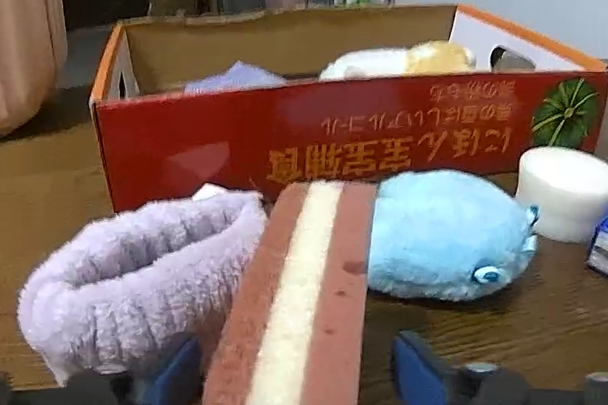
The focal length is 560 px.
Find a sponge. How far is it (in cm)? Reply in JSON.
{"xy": [285, 372], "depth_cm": 11.2}
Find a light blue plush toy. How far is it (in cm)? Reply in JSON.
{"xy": [449, 235], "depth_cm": 22.7}
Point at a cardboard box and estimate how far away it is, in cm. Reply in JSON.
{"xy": [165, 142], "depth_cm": 28.1}
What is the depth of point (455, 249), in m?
0.224
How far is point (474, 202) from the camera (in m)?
0.239
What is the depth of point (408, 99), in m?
0.300
